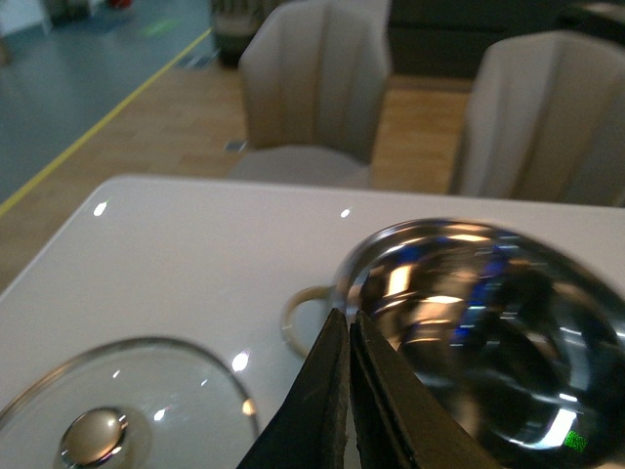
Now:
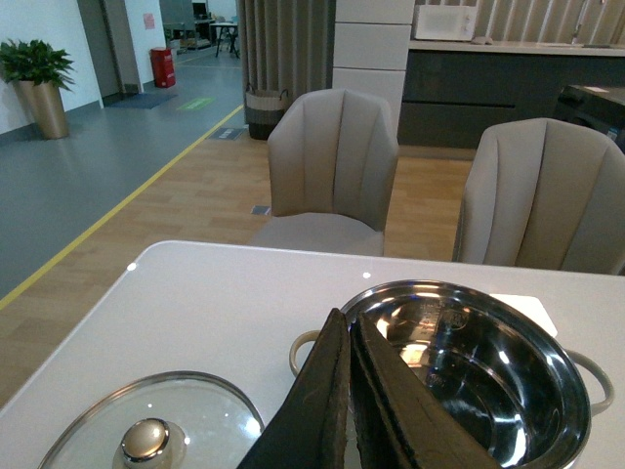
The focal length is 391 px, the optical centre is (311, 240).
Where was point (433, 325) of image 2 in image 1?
[461, 275]
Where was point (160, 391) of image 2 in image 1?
[119, 362]
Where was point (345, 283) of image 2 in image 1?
[339, 223]
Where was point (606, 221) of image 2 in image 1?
[620, 149]
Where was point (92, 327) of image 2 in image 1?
[31, 285]
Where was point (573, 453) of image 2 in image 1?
out of view
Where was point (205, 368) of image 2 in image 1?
[175, 331]
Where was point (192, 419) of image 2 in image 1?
[161, 397]
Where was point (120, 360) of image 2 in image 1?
[68, 324]
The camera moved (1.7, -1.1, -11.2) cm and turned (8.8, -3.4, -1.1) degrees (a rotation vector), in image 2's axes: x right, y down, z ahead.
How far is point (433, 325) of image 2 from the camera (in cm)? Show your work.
Match in image 1: (461, 275)
Lens distortion: small
With the camera's turn undone = (461, 275) rotated by (-8.8, 3.4, 1.1) degrees = (491, 342)
Disparity in x = 491 - 433 = 58 px
Pixels from centre = 491 - 311 = 180 px
Depth = (focal length * move right - pixels from centre * move ahead) / disparity = (391 * 1.7 - 180 * (-11.2)) / 58 = (664.7 - (-2016)) / 58 = 2680.7 / 58 = 46.2 cm
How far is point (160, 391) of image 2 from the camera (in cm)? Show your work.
Match in image 1: (119, 362)
Lens distortion: small
With the camera's turn undone = (119, 362) rotated by (-8.8, 3.4, 1.1) degrees = (133, 423)
Disparity in y = 423 - 391 = 32 px
Pixels from centre = 423 - 240 = 183 px
Depth = (focal length * move down - pixels from centre * move ahead) / disparity = (391 * (-1.1) - 183 * (-11.2)) / 32 = (-430.1 - (-2049.6)) / 32 = 1619.5 / 32 = 50.6 cm
